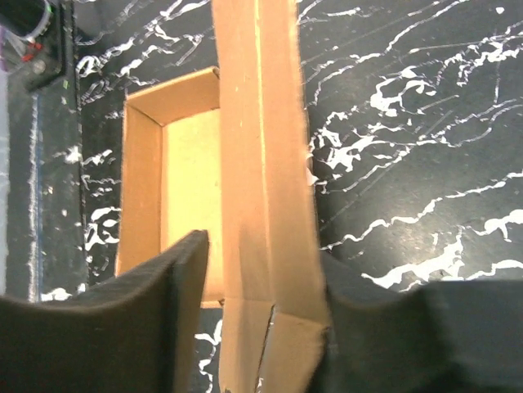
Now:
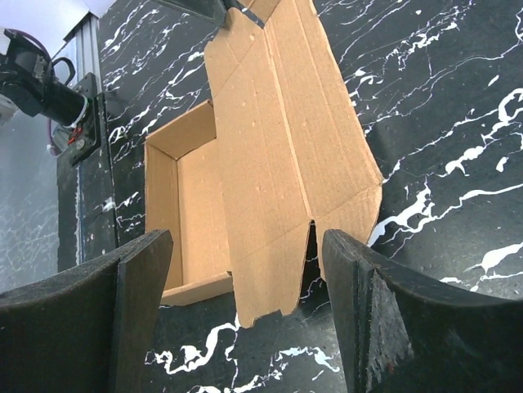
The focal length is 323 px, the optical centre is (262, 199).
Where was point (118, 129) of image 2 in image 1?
[91, 60]
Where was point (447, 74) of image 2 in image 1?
[515, 107]
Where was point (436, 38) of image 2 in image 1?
[514, 54]
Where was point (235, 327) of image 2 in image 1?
[214, 341]
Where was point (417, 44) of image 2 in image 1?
[487, 55]
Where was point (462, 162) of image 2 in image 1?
[507, 224]
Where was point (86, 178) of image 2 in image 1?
[45, 113]
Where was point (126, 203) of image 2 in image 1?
[95, 161]
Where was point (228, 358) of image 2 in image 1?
[202, 371]
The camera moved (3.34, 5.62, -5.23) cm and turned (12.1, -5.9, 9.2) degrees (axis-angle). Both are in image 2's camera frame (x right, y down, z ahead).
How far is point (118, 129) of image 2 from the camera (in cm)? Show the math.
Same point in image 1: (91, 60)
Lens distortion: small
With the camera's turn undone = (91, 60) rotated by (-12.1, 5.9, -9.2) degrees = (127, 162)
Disparity in y = 162 - 129 = 33 px
Pixels from centre = 162 - 199 = -37 px
Depth = (focal length * move down - pixels from centre * move ahead) / disparity = (323 * 5.62 - (-37) * (-5.23)) / 33 = (1815.26 - 193.51) / 33 = 1621.75 / 33 = 49.1 cm
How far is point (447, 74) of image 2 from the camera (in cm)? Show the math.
Same point in image 1: (515, 107)
Lens distortion: small
With the camera's turn undone = (515, 107) rotated by (-12.1, 5.9, -9.2) degrees = (544, 130)
Disparity in x = 544 - 447 = 97 px
Pixels from centre = 544 - 262 = 282 px
Depth = (focal length * move right - pixels from centre * move ahead) / disparity = (323 * 3.34 - 282 * (-5.23)) / 97 = (1078.82 - (-1474.86)) / 97 = 2553.68 / 97 = 26.3 cm
